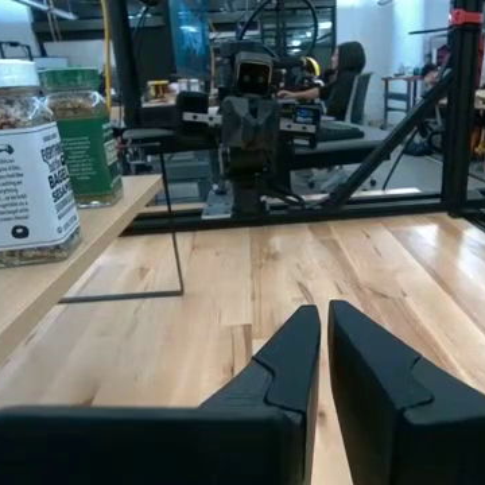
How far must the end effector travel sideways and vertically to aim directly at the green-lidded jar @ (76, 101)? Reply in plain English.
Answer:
18.3 cm left and 4.6 cm up to line up with the green-lidded jar @ (76, 101).
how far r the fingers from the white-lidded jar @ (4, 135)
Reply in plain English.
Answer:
I'd put it at 20.6 cm.
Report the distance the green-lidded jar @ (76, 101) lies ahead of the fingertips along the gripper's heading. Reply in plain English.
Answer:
Something like 27.4 cm.
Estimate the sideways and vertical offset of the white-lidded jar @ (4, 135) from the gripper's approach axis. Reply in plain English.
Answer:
To center the white-lidded jar @ (4, 135) on the tool axis, the gripper moves 15.6 cm left and 3.3 cm up.
